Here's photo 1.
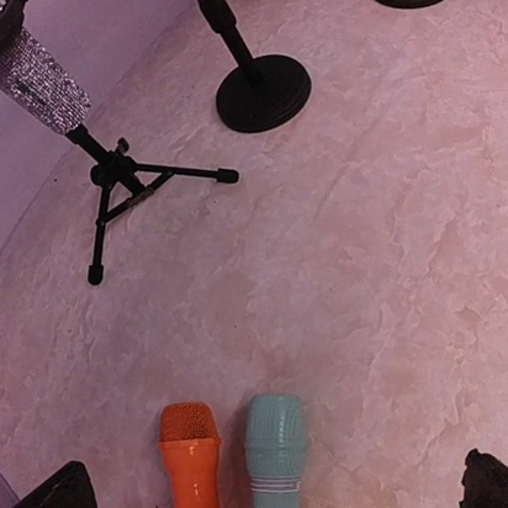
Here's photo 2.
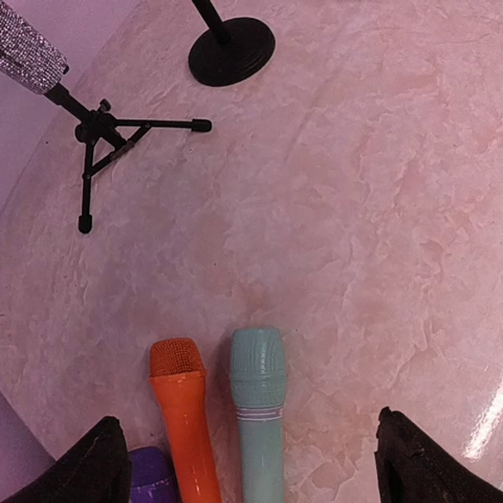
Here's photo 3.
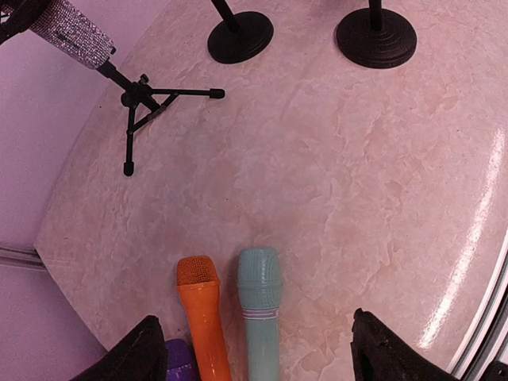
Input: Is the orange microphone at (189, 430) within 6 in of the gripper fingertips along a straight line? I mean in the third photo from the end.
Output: Nope
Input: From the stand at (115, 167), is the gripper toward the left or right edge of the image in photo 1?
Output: right
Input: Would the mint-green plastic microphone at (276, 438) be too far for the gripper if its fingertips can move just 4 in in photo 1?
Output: Yep
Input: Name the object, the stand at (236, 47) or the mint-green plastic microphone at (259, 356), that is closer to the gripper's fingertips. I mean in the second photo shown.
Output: mint-green plastic microphone
